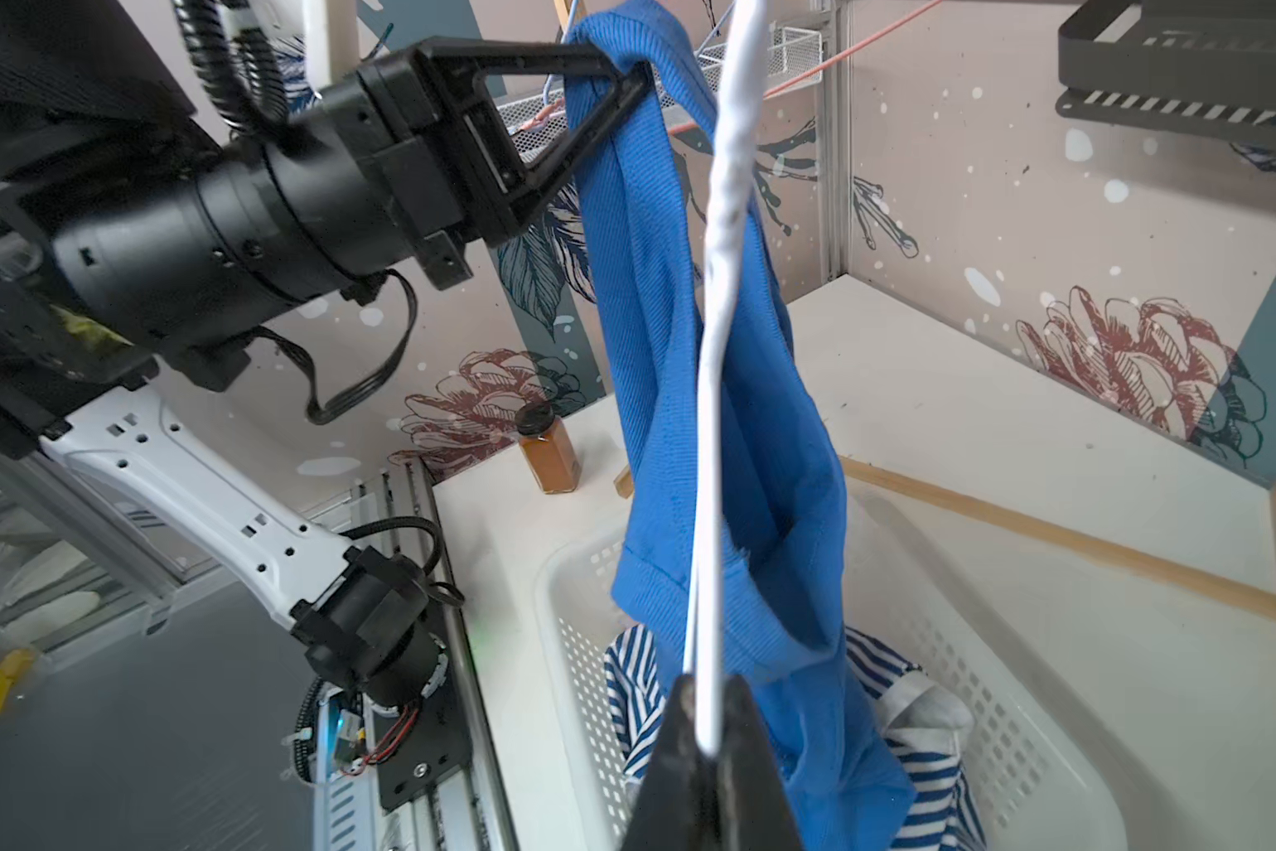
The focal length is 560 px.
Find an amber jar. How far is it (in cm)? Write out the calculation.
Location: (543, 435)
Endpoints: (530, 405), (565, 492)
Size in pixels = sqrt((565 - 530)^2 + (492 - 405)^2) = 94 px
Physical size ≈ 10.7 cm
Depth = focal length * physical size / size in pixels = 560 * 10.7 / 94 = 63.7 cm
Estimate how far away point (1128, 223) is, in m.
0.600
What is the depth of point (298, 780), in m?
0.473
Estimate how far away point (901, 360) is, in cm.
75.9
